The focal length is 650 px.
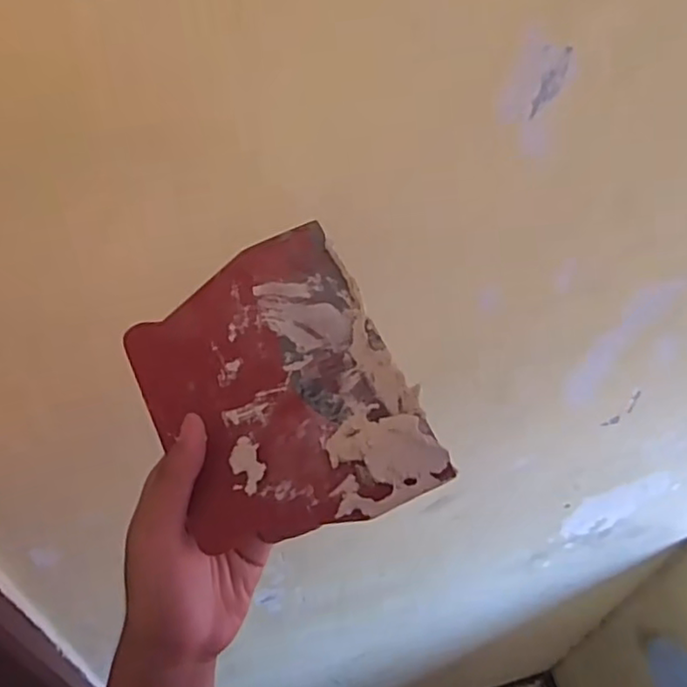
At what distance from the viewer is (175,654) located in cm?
32.7

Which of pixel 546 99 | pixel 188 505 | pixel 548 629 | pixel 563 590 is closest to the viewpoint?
pixel 188 505

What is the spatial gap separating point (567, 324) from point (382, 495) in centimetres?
44.1

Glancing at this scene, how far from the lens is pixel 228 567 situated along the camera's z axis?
360 mm

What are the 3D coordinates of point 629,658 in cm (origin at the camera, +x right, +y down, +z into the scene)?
(70.5, 77.9, 160.8)

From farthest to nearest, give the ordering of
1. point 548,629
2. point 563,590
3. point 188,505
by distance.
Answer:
point 548,629
point 563,590
point 188,505

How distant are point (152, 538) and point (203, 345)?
107 millimetres

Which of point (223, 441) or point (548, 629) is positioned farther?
point (548, 629)

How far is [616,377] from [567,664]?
1.458 metres

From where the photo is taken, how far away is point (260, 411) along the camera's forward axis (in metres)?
0.351

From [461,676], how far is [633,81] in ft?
7.010

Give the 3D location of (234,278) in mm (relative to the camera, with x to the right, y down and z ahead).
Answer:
(-65, -38, 384)

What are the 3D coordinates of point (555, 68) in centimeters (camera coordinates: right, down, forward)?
(13.7, -17.7, 42.0)

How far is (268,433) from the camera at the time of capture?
345 millimetres

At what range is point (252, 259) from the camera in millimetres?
387

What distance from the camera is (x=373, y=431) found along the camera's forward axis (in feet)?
1.109

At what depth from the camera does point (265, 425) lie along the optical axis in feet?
1.141

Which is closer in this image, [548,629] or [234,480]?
[234,480]

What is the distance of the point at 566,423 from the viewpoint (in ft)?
2.779

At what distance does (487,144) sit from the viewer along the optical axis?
0.457 metres

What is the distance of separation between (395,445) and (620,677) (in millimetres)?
1683

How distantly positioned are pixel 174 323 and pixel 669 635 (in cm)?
155.3

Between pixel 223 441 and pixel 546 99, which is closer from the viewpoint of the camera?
pixel 223 441
